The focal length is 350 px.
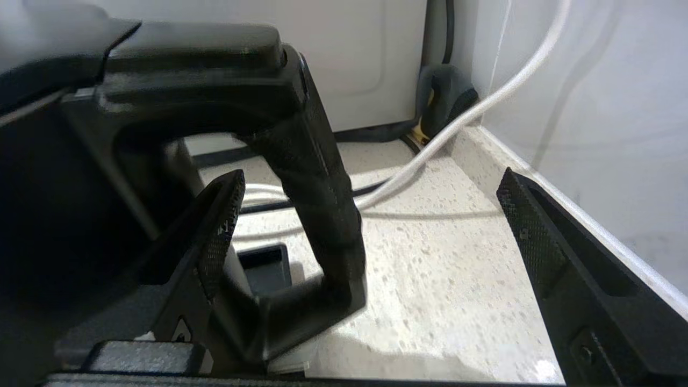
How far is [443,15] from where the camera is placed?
316 mm

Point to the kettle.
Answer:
(64, 177)

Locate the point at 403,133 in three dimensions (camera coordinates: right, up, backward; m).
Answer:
(0.063, 0.069, -0.381)

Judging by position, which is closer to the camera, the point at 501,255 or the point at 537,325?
the point at 537,325

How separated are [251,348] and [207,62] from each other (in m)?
0.118

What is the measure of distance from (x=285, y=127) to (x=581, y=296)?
0.077 meters

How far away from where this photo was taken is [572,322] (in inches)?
3.00

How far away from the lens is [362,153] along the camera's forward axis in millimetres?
361

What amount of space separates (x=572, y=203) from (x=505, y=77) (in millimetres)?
115

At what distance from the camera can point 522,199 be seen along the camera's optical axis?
10.1 cm

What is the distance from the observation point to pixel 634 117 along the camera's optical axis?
0.628 feet

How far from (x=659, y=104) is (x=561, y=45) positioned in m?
0.074

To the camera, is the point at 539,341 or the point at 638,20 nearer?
the point at 638,20

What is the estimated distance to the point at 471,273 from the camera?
0.254m

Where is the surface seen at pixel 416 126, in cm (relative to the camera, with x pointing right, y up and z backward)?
(7.6, 7.5, -37.7)

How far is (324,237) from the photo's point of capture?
120 millimetres

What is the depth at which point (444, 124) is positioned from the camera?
343 mm

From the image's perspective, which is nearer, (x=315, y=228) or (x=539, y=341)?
(x=315, y=228)
